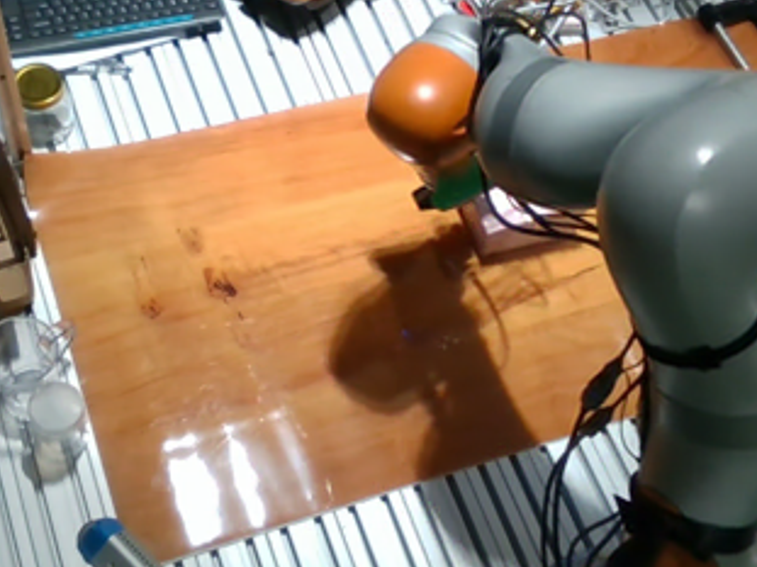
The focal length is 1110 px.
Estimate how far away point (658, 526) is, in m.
0.951
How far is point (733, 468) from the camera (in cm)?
90.3
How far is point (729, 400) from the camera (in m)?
0.875
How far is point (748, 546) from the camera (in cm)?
92.9
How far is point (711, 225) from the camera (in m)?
0.779
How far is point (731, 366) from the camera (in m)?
0.854
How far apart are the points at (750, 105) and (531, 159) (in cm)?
19.9
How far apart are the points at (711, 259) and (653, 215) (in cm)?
5.3
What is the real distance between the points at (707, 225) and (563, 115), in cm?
20.1
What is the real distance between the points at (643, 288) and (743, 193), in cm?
9.9
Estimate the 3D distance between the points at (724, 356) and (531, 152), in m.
0.238
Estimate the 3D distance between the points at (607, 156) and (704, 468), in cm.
27.1
